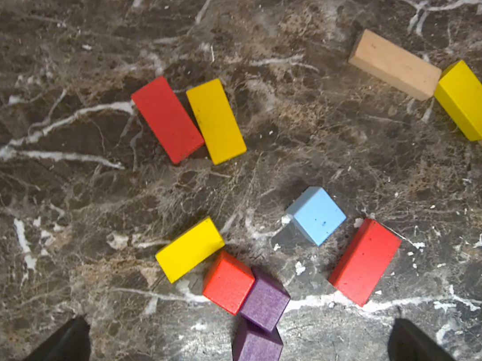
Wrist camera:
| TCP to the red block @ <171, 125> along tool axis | 159 mm |
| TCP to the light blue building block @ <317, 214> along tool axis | 122 mm |
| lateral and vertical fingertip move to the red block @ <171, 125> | 52 mm to the left, 9 mm up |
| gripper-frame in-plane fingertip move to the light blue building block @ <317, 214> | 59 mm to the right, 43 mm down |
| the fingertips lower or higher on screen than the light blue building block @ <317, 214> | lower |
